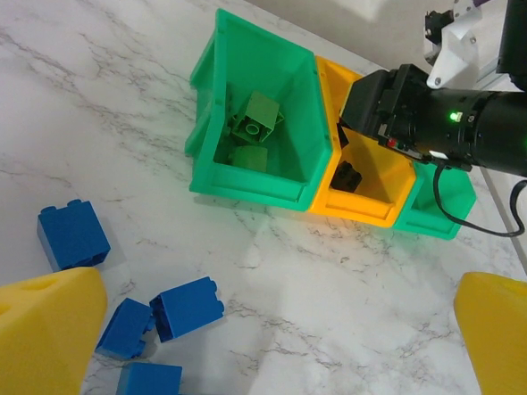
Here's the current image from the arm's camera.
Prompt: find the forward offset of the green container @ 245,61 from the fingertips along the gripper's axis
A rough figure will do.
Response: 33 cm

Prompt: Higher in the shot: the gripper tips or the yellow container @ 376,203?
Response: the yellow container @ 376,203

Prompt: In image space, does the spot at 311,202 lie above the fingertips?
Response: yep

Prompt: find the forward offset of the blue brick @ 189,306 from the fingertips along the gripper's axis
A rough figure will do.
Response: 10 cm

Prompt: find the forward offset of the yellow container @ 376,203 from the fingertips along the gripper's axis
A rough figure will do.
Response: 26 cm

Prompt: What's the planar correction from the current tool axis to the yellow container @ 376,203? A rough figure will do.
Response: 10 cm right, then 14 cm down

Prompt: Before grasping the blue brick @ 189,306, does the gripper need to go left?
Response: yep

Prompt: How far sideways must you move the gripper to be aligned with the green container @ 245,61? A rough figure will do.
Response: 4 cm left

